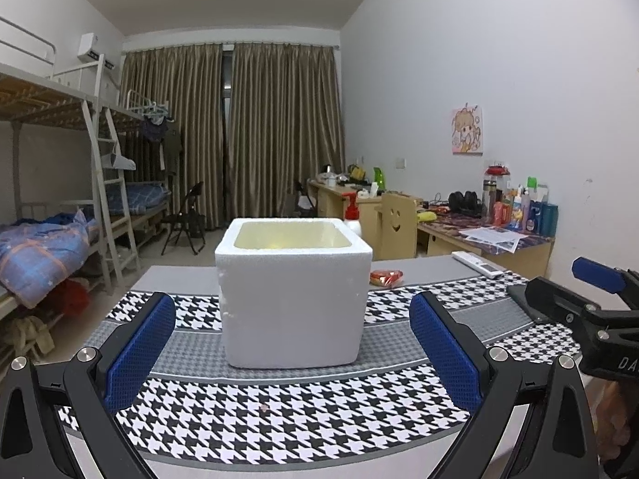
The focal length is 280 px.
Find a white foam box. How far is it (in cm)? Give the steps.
Location: (294, 295)
Edge pixels: (218, 293), (367, 293)
Size in pixels = 367 - 218 = 149 px
Real size ~ 16.9 cm
Distance = focal length * real size / size in pixels = 280 * 16.9 / 149 = 31.8 cm
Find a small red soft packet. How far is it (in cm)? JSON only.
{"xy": [386, 277], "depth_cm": 56.6}
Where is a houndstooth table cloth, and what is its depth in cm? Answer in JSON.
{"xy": [271, 420], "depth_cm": 23.8}
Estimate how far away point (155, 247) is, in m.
3.066
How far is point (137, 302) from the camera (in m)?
0.463
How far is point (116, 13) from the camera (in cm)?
261.1
